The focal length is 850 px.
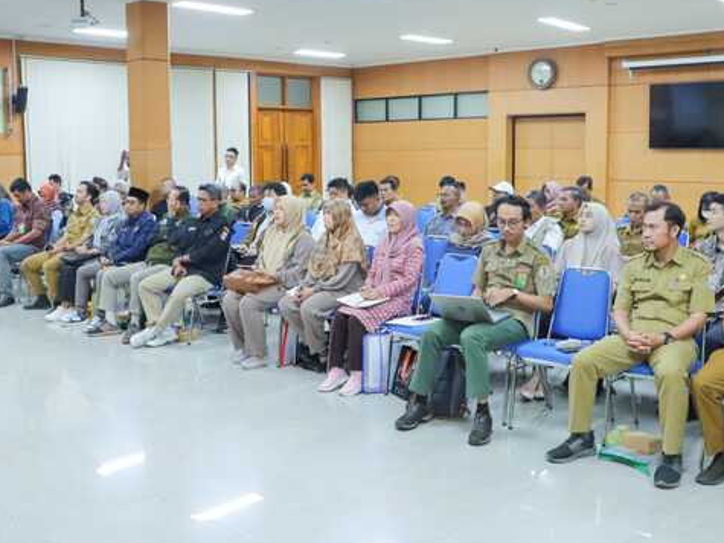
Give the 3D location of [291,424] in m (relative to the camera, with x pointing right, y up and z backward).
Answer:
(-0.39, -0.84, -4.71)

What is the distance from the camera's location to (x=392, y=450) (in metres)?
4.29

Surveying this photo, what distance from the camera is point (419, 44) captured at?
13.8 m

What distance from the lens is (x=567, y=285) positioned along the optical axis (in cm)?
470

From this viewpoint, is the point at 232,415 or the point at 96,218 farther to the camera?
the point at 96,218

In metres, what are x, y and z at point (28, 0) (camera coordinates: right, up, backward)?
(-3.73, 3.03, -9.40)

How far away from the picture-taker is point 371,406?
16.5 feet

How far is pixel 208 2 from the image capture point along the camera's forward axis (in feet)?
31.4

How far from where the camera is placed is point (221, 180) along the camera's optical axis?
12.3 metres

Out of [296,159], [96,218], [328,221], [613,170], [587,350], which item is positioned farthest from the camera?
[296,159]

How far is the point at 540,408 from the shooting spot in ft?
16.4

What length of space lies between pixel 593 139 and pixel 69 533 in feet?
38.9

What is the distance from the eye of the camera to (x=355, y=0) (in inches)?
378

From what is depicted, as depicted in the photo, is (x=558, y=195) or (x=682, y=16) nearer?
(x=558, y=195)

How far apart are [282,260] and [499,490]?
282 centimetres

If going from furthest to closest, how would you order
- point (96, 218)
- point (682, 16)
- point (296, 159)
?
point (296, 159)
point (682, 16)
point (96, 218)

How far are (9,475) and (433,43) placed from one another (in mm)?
11003

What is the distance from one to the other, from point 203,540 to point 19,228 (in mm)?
6387

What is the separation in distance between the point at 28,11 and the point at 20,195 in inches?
111

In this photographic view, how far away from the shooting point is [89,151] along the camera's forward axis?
519 inches

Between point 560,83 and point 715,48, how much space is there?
8.20ft

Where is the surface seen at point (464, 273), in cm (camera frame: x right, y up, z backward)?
(61, -1, -512)

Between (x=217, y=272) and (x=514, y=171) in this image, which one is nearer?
(x=217, y=272)
